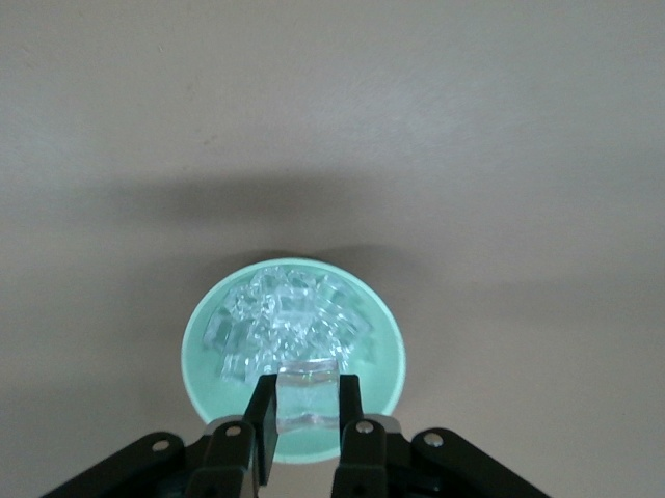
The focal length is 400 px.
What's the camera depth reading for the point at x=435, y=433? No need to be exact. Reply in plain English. The point at x=435, y=433 appears at a camera distance of 11 cm.
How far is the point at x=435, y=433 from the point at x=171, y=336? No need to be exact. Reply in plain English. The estimated distance from the point at x=171, y=336 to the point at x=435, y=433 is 24 cm.
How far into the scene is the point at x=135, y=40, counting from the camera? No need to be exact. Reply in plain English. The distance from the camera to the point at x=135, y=40 is 25 cm.
